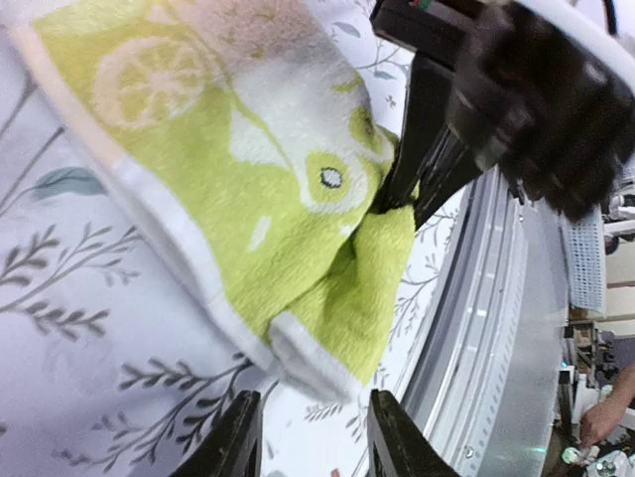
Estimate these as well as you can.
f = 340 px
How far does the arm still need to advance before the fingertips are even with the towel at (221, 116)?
That'd be 50 millimetres.
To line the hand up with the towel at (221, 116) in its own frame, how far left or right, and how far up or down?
Move 31 millimetres to the left and 77 millimetres up.
